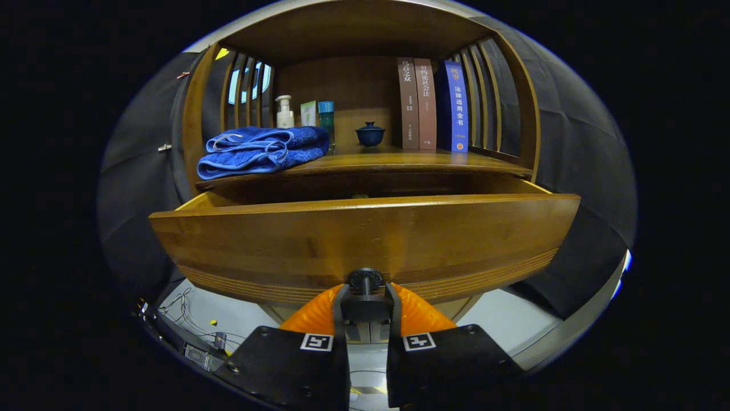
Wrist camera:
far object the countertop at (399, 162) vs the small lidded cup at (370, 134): the small lidded cup
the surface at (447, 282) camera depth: 15 cm
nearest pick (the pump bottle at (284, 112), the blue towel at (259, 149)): the blue towel
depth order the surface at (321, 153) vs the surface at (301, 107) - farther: the surface at (301, 107)
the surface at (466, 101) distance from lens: 29 cm
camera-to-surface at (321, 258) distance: 13 cm
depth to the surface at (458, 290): 14 cm
